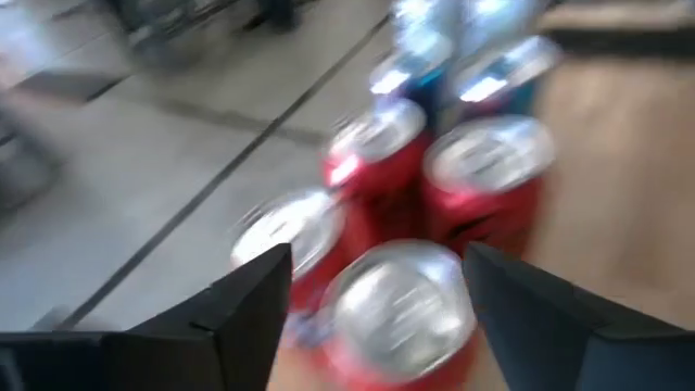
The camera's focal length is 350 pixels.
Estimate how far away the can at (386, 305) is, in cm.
13.1
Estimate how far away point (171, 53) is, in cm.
314.3
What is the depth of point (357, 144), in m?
0.202
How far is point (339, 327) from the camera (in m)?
0.132
